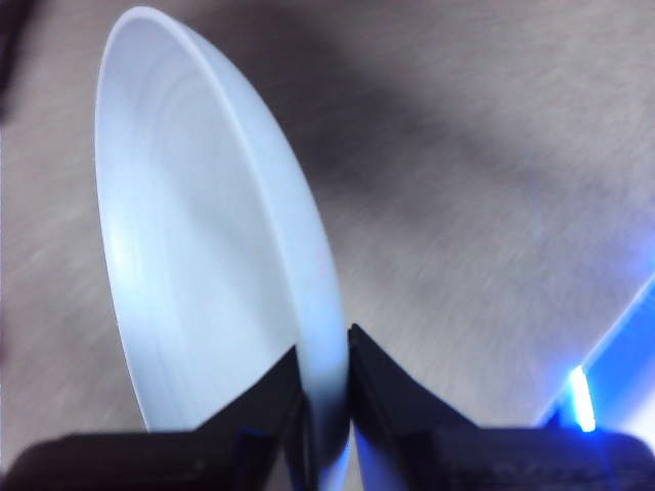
Input: whats closer to the camera the point at <157, 77> or the point at <602, 398>
Output: point at <157, 77>
Input: Give me the depth of the point at <101, 339>. Measure in inches. A rough figure will do.
Output: 12
Input: i need the depth for the point at <570, 346>
Measure in inches. A rough figure will do.
Output: 9
Input: What is the depth value of the point at <338, 151>? Measure in inches. A rough figure will do.
Output: 9
